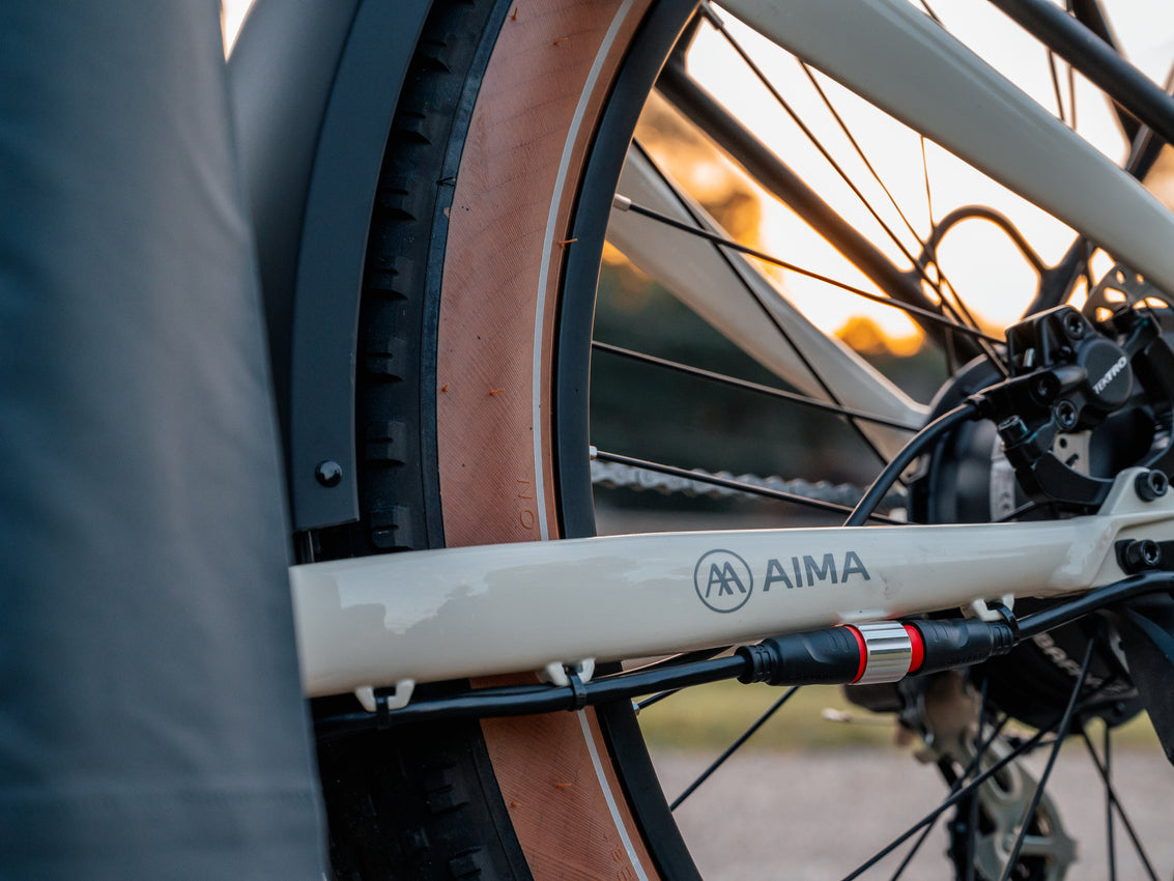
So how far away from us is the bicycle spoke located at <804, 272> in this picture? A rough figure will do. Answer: 0.50 m
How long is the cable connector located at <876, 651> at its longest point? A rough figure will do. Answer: 0.08 m
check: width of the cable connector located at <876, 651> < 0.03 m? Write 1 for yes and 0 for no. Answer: 1
